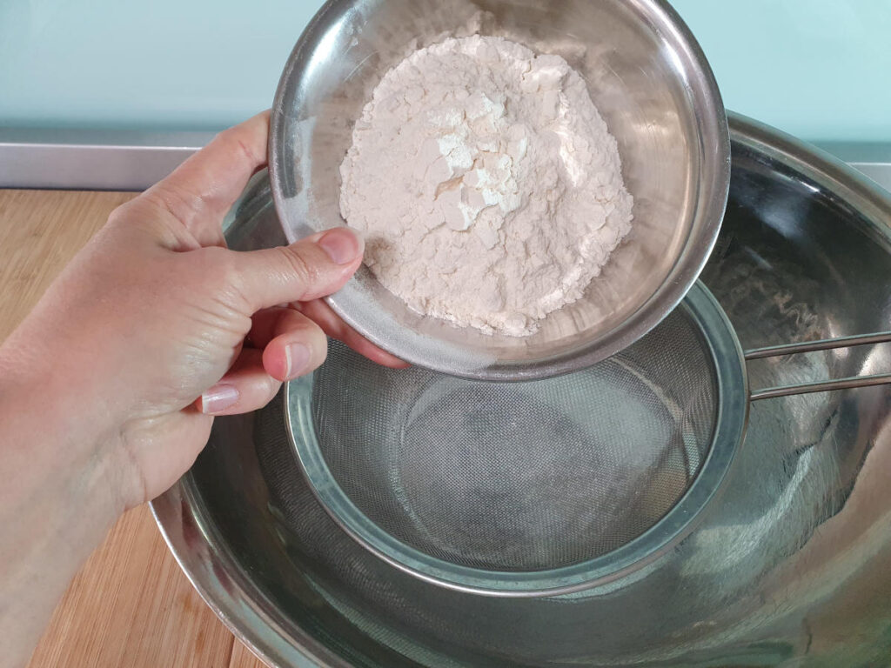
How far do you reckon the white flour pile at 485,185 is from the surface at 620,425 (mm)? 157 millimetres
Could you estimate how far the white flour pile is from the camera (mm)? 379 millimetres
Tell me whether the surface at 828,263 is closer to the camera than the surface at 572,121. no
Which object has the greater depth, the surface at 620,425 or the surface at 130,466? the surface at 620,425
